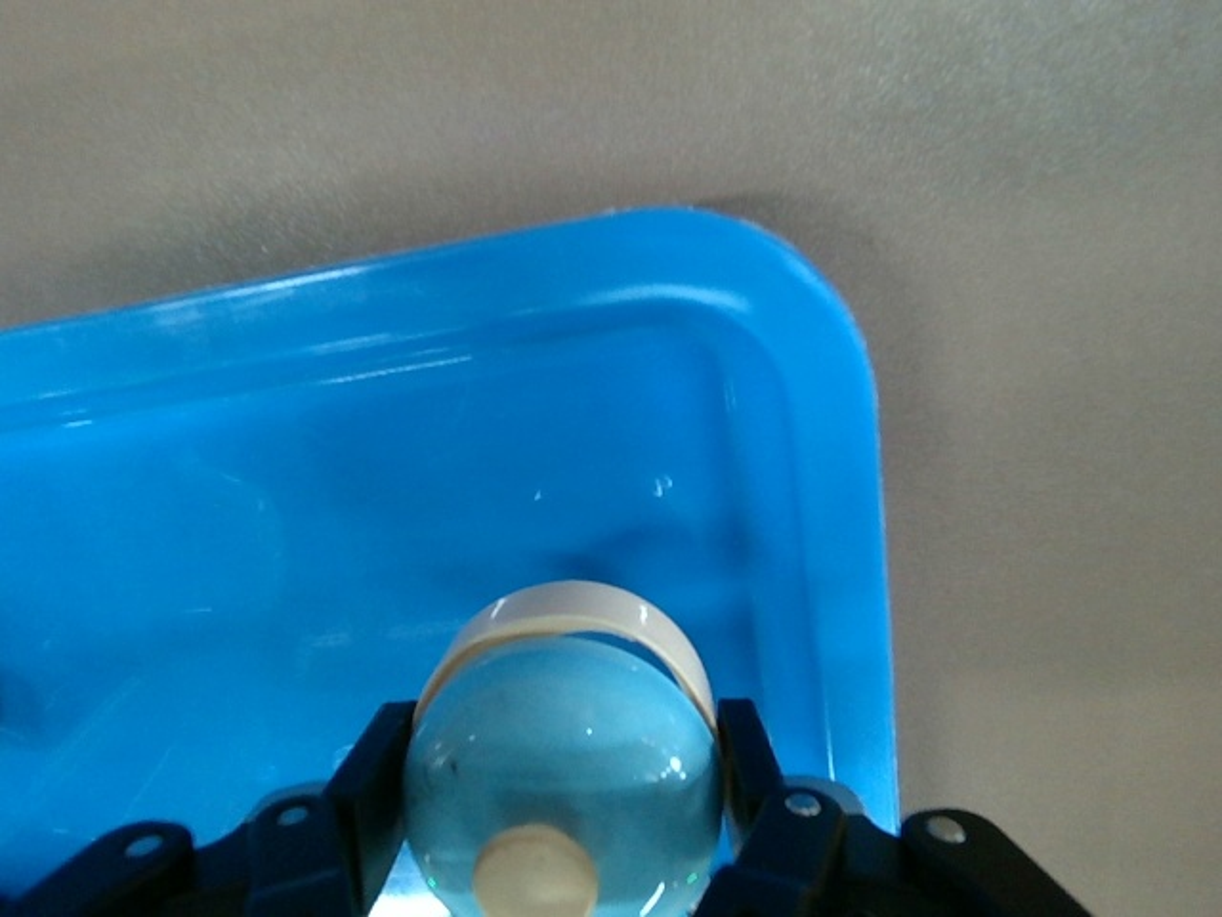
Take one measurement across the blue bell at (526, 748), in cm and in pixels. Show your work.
Real size ≈ 5.3 cm
Opposite edges: (409, 748), (720, 748)
Size in the image = 720 − 409 = 311 px
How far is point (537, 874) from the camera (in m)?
0.106
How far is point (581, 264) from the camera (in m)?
0.120
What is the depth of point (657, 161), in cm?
14.1
